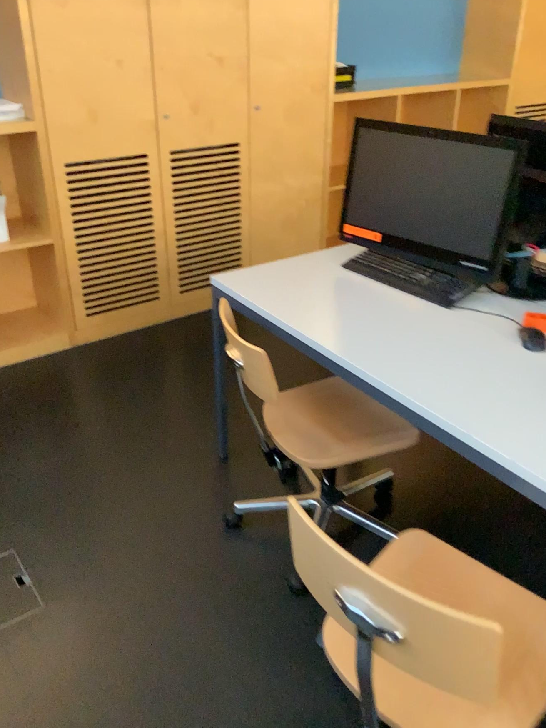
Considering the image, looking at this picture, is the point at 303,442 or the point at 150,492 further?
the point at 150,492

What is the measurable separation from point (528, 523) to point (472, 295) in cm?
78

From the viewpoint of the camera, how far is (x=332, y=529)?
191cm

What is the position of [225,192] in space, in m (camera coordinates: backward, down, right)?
(-3.55, -0.92, -0.25)

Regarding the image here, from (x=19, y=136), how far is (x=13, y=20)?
47 cm

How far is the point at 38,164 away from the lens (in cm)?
291

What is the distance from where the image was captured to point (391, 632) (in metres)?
0.93

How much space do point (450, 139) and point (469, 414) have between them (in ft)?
2.94

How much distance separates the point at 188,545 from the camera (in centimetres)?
209

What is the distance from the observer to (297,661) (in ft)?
5.72

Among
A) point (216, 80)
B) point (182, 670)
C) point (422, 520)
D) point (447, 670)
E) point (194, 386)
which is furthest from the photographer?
point (216, 80)

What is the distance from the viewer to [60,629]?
181 centimetres

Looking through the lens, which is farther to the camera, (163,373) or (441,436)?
(163,373)

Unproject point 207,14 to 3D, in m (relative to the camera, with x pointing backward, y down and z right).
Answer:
(-3.10, -1.65, -0.31)

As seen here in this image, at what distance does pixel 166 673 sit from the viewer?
170 centimetres

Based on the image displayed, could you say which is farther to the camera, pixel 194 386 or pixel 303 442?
pixel 194 386

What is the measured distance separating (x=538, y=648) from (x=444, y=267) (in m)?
1.21

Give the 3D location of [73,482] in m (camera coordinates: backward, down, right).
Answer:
(-2.37, 0.42, -0.71)

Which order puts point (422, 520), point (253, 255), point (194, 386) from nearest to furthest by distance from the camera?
point (422, 520) → point (194, 386) → point (253, 255)

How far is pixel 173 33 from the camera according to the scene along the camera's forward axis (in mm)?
3030

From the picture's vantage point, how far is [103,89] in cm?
294

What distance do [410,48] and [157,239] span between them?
7.58 feet

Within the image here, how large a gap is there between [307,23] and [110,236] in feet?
4.97
